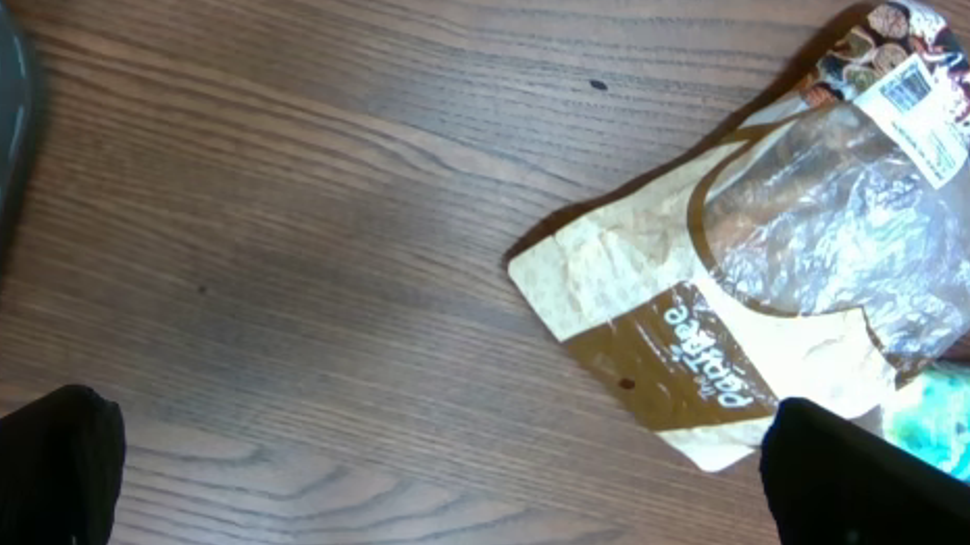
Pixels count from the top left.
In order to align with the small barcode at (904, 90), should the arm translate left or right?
right
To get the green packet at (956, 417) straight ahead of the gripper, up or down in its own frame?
down
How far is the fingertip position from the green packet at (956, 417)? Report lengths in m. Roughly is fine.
0.34
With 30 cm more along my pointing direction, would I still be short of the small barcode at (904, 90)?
no
